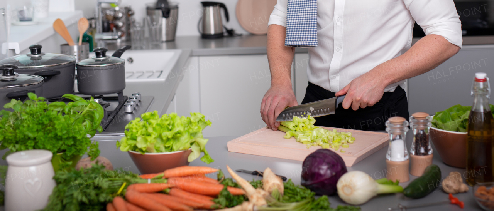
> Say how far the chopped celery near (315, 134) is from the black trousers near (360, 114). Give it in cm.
About 59cm.
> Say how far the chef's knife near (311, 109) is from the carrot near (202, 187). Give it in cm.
About 64cm.
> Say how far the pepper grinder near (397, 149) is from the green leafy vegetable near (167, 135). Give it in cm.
About 58cm.
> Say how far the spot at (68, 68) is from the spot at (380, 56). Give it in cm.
About 115cm.
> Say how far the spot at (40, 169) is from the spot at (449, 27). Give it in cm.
About 139cm.
